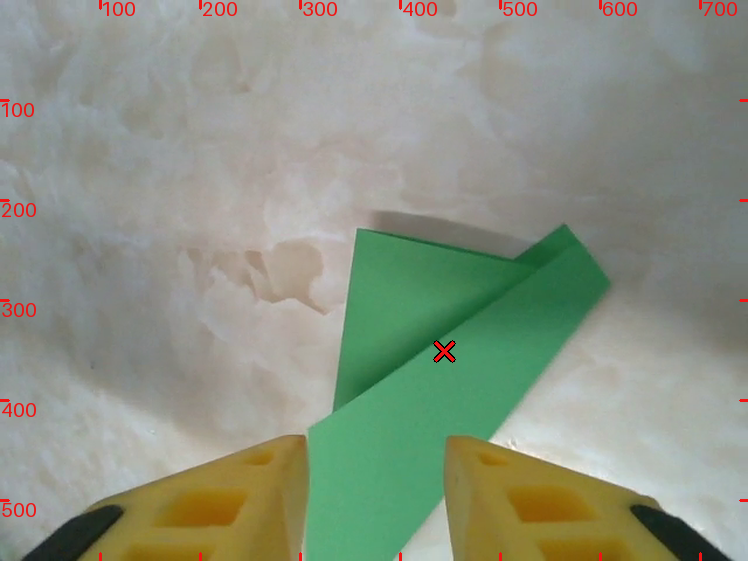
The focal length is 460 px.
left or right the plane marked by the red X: Right
